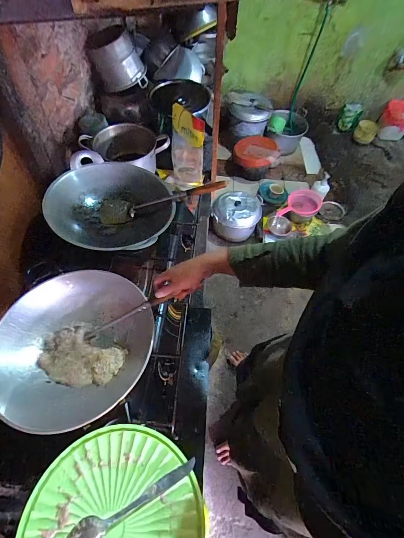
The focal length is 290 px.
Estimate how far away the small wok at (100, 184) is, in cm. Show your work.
Edge pixels: (41, 206), (175, 206)
Actual size ~ 40.3 cm
Apparent size = 175 - 41 = 134 px
Depth = focal length * actual size / apparent size = 290 * 40.3 / 134 = 87.2 cm
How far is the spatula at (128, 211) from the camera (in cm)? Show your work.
Edge pixels: (100, 208), (224, 188)
Actual size ~ 37.9 cm
Apparent size = sqrt((224 - 100)**2 + (208 - 188)**2) = 126 px
Depth = focal length * actual size / apparent size = 290 * 37.9 / 126 = 87.2 cm
